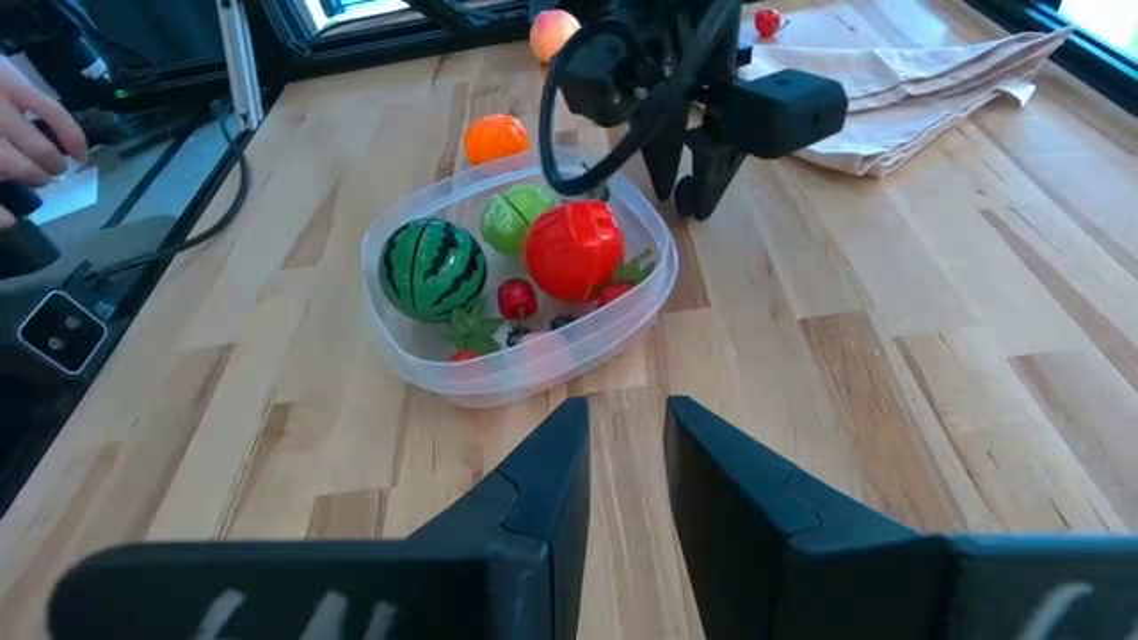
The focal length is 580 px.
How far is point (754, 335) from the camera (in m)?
0.31
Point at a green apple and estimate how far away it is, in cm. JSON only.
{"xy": [511, 210], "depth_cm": 33.6}
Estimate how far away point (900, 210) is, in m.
0.36
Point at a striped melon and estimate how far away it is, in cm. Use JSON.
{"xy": [432, 258], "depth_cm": 30.3}
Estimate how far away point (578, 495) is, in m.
0.08
